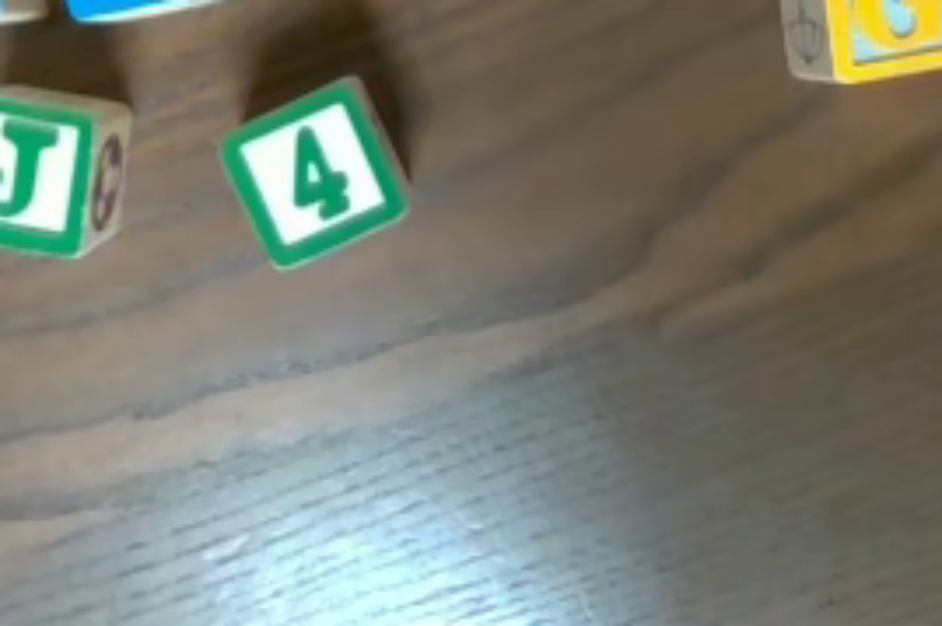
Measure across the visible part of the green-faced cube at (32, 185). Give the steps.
Real span ≈ 3.2 cm
Opposite edges: (23, 249), (47, 93)
Apparent span = sqrt((47 - 23)^2 + (249 - 93)^2) = 158 px
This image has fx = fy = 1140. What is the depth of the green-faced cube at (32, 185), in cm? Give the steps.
Distance = focal length * real span / apparent span = 1140 * 3.2 / 158 = 23.1 cm
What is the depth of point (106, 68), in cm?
25.5
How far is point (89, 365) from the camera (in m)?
0.268
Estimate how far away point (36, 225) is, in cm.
23.1
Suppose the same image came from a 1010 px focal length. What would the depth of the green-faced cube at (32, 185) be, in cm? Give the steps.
Distance = focal length * real span / apparent span = 1010 * 3.2 / 158 = 20.5 cm
